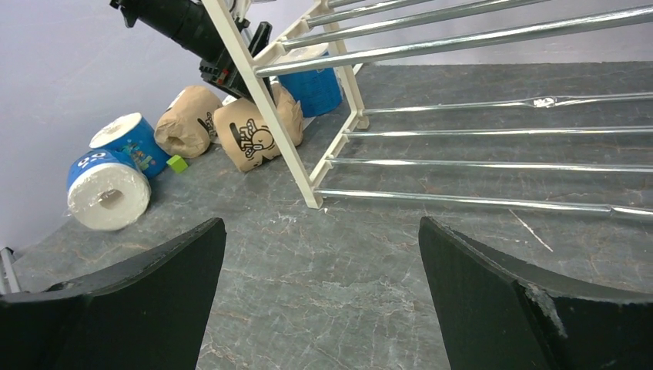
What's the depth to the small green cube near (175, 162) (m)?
~0.625 m.
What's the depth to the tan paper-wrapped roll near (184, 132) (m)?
~0.612 m.
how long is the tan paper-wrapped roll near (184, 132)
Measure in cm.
~14.9 cm.
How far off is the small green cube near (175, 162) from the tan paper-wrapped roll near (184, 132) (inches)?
~2.3 in.
